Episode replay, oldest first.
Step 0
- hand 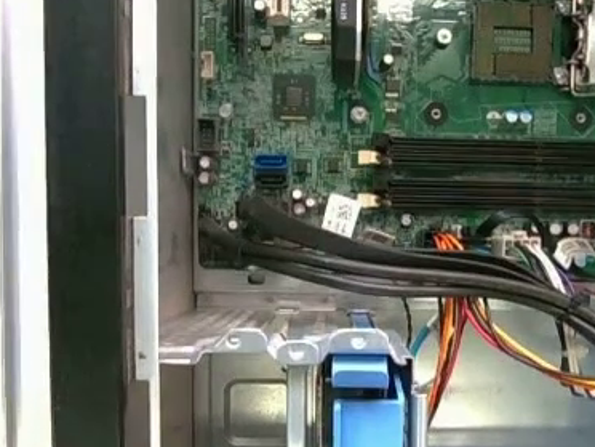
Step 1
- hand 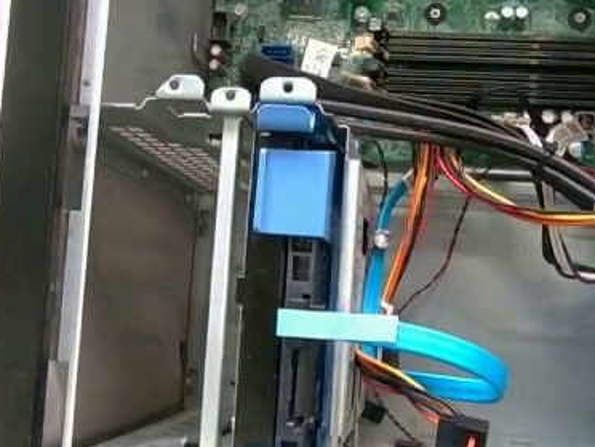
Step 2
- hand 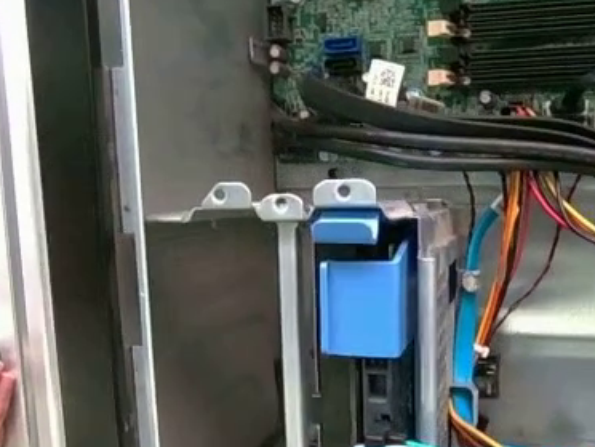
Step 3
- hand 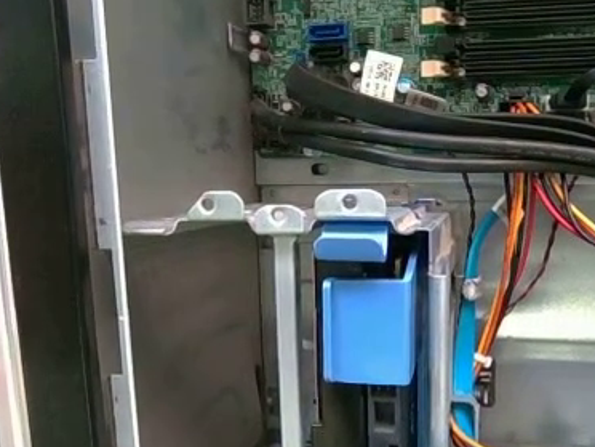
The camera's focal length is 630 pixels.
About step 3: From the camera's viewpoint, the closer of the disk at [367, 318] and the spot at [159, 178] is the disk at [367, 318].
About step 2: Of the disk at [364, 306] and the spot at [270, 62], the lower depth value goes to the disk at [364, 306].
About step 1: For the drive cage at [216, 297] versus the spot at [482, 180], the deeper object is the spot at [482, 180].
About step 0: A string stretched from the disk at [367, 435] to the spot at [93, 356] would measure 8.0 centimetres.
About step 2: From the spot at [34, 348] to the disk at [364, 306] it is 30.9 centimetres.
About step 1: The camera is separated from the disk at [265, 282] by 19.7 centimetres.
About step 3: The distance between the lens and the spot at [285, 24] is 29.6 centimetres.
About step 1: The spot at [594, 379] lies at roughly 31.4 centimetres from the camera.
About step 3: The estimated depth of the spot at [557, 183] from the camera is 21.4 centimetres.
